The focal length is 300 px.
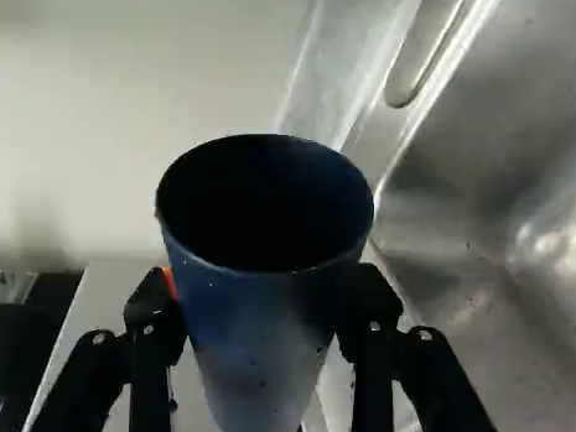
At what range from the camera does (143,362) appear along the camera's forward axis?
108 millimetres

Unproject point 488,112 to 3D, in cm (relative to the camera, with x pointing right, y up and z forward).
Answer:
(18.4, 9.7, 28.5)

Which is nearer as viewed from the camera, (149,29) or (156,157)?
(149,29)

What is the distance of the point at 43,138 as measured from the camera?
36.9 cm

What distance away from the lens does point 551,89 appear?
275 mm

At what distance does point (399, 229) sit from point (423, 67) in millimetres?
165

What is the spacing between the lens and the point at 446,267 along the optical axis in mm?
318

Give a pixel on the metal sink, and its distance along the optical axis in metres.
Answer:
(558, 212), 0.339 metres

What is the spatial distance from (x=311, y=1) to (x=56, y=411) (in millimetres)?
401

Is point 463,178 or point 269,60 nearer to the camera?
point 463,178

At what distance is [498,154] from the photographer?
31.3 cm

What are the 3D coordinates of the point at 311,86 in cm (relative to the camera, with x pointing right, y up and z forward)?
(2.9, 16.6, 37.3)

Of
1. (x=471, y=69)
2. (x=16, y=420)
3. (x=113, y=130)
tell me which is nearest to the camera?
(x=471, y=69)

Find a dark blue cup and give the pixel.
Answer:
[263, 362]

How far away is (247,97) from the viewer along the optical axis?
390mm

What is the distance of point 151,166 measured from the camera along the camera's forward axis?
0.430 metres

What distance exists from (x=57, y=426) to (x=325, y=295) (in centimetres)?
9.0

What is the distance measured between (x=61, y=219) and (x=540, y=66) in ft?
2.099

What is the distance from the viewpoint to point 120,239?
50.9 centimetres
